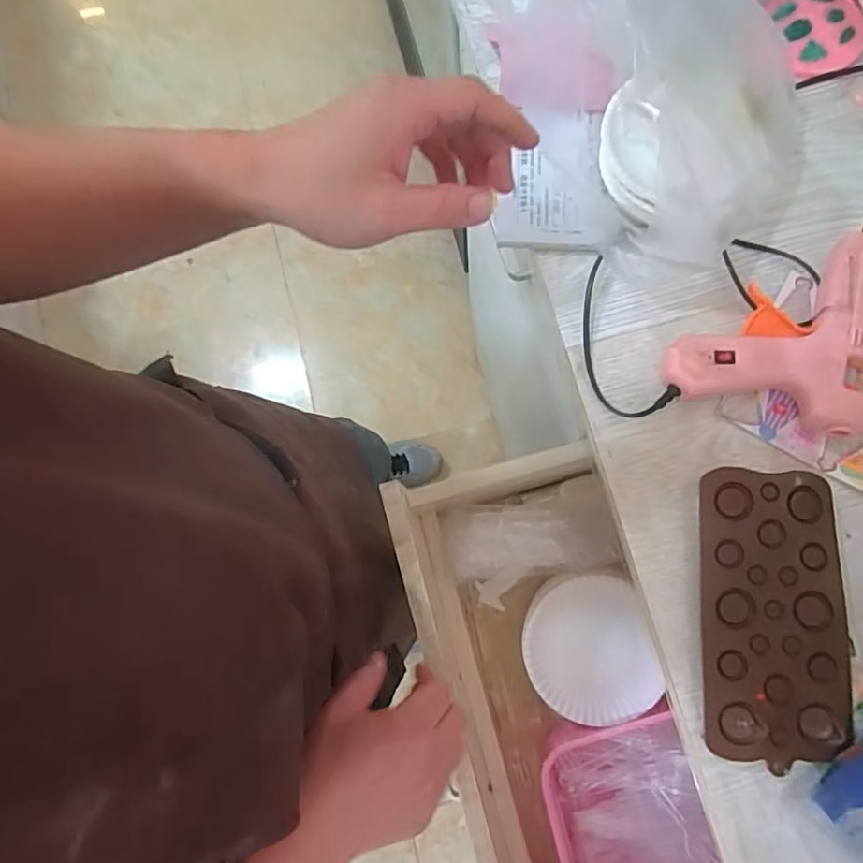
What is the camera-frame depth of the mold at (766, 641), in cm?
44.6
